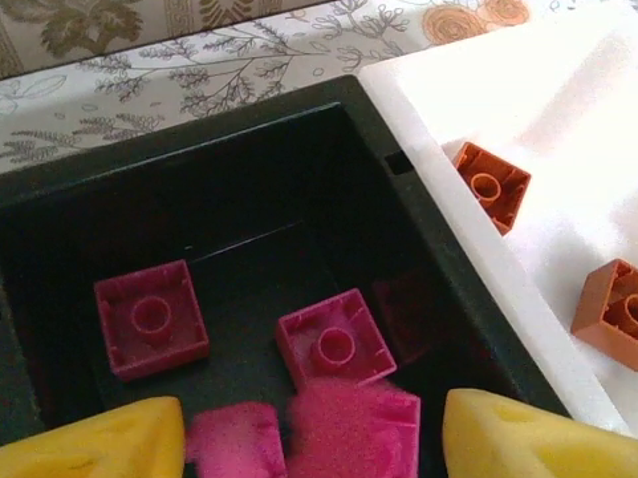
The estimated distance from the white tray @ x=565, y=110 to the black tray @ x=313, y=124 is 13.4 cm.
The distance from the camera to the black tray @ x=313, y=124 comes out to 15.7 cm.
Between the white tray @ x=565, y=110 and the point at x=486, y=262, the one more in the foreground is the point at x=486, y=262.
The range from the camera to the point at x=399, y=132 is 15.4 cm.
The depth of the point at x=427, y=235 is 14.2 cm.
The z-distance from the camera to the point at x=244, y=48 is 26.1 cm.
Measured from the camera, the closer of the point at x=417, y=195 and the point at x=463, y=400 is the point at x=463, y=400.
